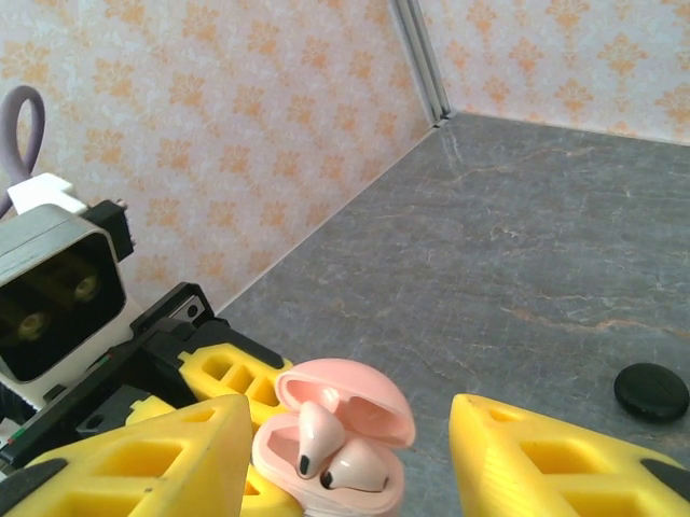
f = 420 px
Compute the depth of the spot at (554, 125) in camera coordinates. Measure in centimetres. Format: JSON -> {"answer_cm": 68.2}
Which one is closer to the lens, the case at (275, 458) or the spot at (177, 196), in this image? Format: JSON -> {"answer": "case at (275, 458)"}
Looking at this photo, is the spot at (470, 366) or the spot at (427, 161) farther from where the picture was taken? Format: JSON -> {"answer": "spot at (427, 161)"}
